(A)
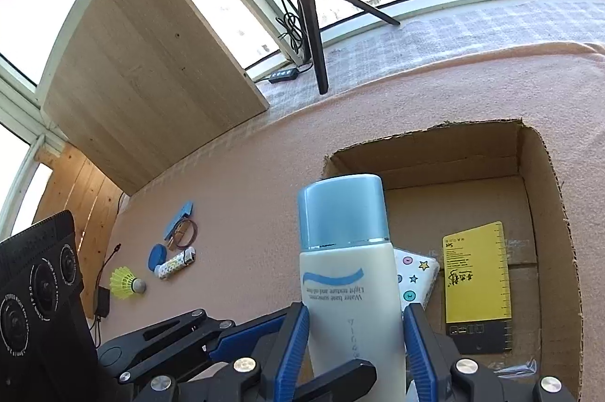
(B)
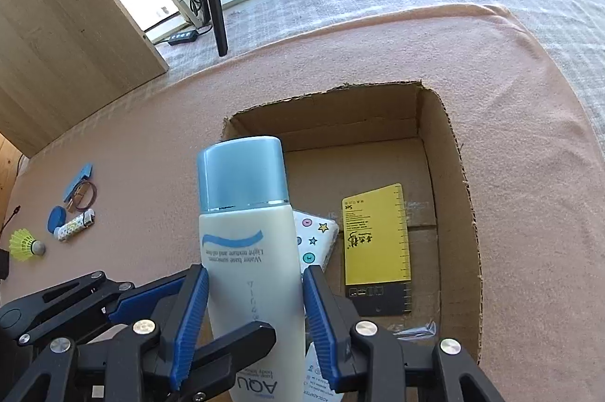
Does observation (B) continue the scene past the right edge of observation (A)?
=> Yes.
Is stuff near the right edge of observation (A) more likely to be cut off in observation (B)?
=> No.
